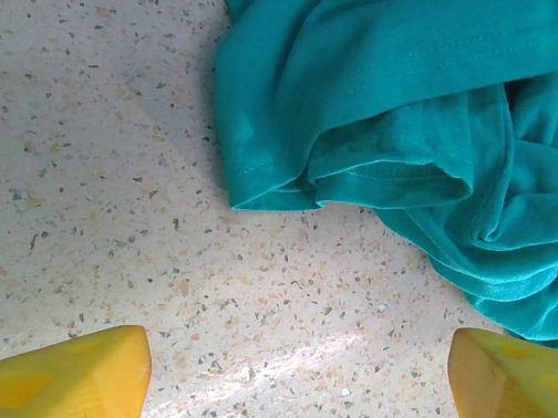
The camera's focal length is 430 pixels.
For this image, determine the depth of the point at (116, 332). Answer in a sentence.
It's about 8.7 centimeters away.
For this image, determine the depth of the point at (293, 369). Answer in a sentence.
It's about 18.5 centimeters away.
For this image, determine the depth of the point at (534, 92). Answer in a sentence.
It's about 16.3 centimeters away.
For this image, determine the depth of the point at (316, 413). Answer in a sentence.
It's about 18.9 centimeters away.
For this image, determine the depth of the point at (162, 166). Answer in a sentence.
It's about 16.6 centimeters away.
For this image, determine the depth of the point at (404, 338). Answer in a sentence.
It's about 21.0 centimeters away.
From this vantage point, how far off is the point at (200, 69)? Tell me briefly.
Somewhere near 17.3 centimeters.
